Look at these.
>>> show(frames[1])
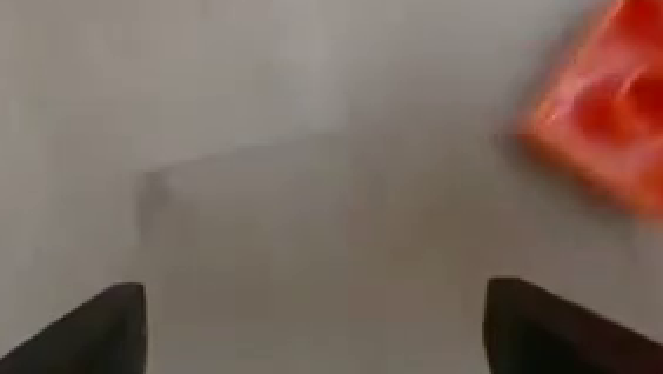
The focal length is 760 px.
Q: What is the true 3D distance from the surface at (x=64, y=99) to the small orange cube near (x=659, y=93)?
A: From the surface at (x=64, y=99) to the small orange cube near (x=659, y=93) it is 11.6 cm.
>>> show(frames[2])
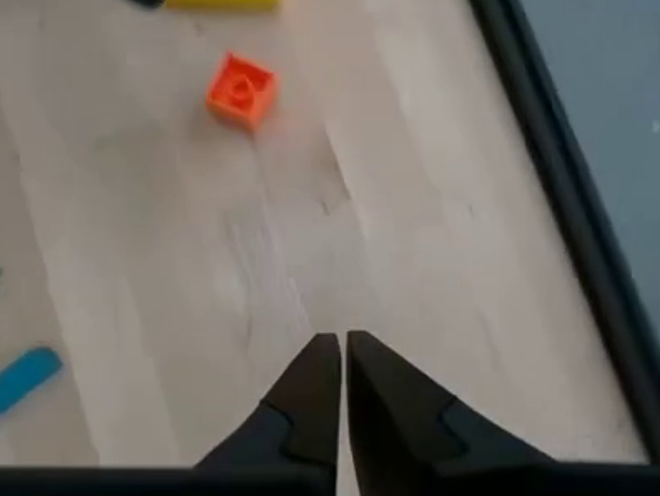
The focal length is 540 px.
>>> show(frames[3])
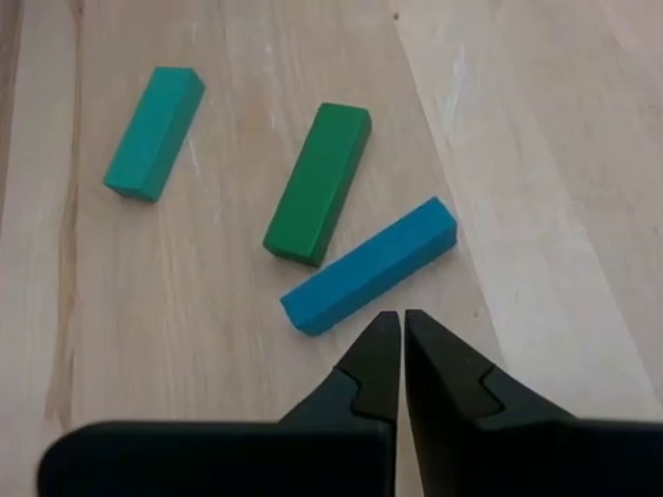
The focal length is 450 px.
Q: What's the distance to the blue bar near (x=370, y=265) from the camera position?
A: The camera sees the blue bar near (x=370, y=265) at a depth of 16.9 cm.
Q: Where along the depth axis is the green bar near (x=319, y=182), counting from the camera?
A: The estimated depth of the green bar near (x=319, y=182) from the camera is 19.6 cm.
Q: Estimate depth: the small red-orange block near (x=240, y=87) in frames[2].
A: The z-distance from the camera to the small red-orange block near (x=240, y=87) in frames[2] is 31.7 cm.
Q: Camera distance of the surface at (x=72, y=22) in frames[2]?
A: The surface at (x=72, y=22) in frames[2] appears at a camera distance of 33.5 cm.
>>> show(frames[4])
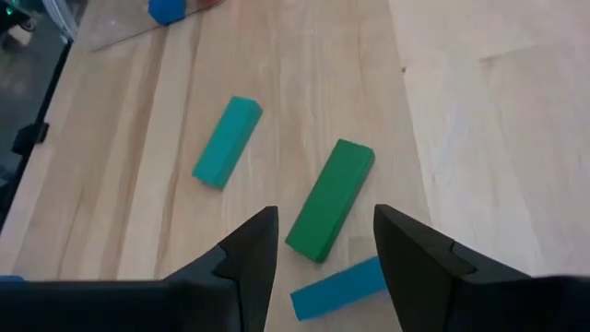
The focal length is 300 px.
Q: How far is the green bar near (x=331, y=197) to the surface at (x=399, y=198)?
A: Between the green bar near (x=331, y=197) and the surface at (x=399, y=198), the distance is 4.0 cm.
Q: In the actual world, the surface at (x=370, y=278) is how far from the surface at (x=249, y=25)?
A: From the surface at (x=370, y=278) to the surface at (x=249, y=25) it is 25.6 cm.
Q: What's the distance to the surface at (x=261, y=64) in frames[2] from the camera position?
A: The surface at (x=261, y=64) in frames[2] appears at a camera distance of 33.9 cm.
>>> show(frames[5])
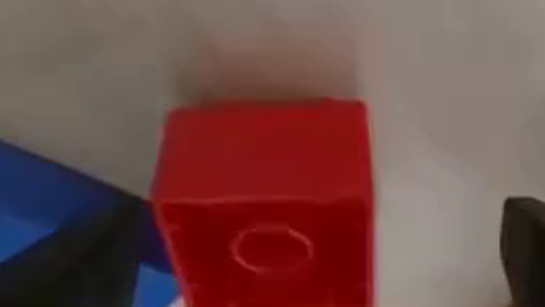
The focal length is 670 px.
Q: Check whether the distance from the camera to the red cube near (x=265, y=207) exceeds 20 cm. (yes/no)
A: no
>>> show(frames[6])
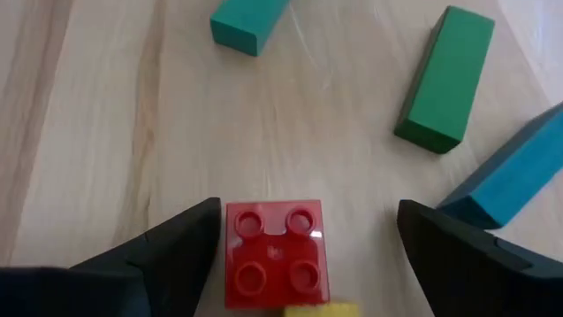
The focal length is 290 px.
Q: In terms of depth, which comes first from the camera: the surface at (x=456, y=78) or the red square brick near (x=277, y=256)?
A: From the camera's viewpoint, the closer of the surface at (x=456, y=78) and the red square brick near (x=277, y=256) is the red square brick near (x=277, y=256).
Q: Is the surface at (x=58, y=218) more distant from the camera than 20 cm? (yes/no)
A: no
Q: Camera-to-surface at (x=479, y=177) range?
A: Along the camera's viewing axis, the surface at (x=479, y=177) is 10.5 cm out.
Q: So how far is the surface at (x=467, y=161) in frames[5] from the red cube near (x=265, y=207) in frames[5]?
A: The real-world distance between the surface at (x=467, y=161) in frames[5] and the red cube near (x=265, y=207) in frames[5] is approximately 4.3 cm.
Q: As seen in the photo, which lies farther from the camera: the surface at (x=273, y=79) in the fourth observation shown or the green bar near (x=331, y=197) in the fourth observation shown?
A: Of the pair the surface at (x=273, y=79) in the fourth observation shown and the green bar near (x=331, y=197) in the fourth observation shown, the one farther out is the surface at (x=273, y=79) in the fourth observation shown.
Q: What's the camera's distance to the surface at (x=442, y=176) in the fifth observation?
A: In camera coordinates, the surface at (x=442, y=176) in the fifth observation has a depth of 12.3 cm.
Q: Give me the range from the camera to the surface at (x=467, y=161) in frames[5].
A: From the lens, the surface at (x=467, y=161) in frames[5] is about 11.9 cm away.
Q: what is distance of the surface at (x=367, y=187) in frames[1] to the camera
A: The depth of the surface at (x=367, y=187) in frames[1] is 15.9 cm.
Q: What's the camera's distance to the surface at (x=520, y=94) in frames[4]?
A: In camera coordinates, the surface at (x=520, y=94) in frames[4] has a depth of 17.4 cm.
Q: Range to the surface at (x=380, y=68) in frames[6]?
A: From the lens, the surface at (x=380, y=68) in frames[6] is about 14.0 cm away.
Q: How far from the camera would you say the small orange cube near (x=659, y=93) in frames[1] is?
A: The distance from the camera to the small orange cube near (x=659, y=93) in frames[1] comes out to 13.6 cm.
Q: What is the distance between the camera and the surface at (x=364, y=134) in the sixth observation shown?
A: The image puts the surface at (x=364, y=134) in the sixth observation shown at a depth of 12.6 cm.
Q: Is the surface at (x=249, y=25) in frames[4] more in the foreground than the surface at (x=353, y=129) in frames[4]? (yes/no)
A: no
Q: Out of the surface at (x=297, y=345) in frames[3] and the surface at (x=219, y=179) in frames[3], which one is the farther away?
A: Seen from the camera, of the surface at (x=297, y=345) in frames[3] and the surface at (x=219, y=179) in frames[3] the further one is the surface at (x=219, y=179) in frames[3].
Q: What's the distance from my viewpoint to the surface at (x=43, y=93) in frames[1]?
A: From the lens, the surface at (x=43, y=93) in frames[1] is about 16.2 cm away.
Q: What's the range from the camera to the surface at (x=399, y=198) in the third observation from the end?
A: Measured from the camera, the surface at (x=399, y=198) in the third observation from the end is 17.7 cm away.
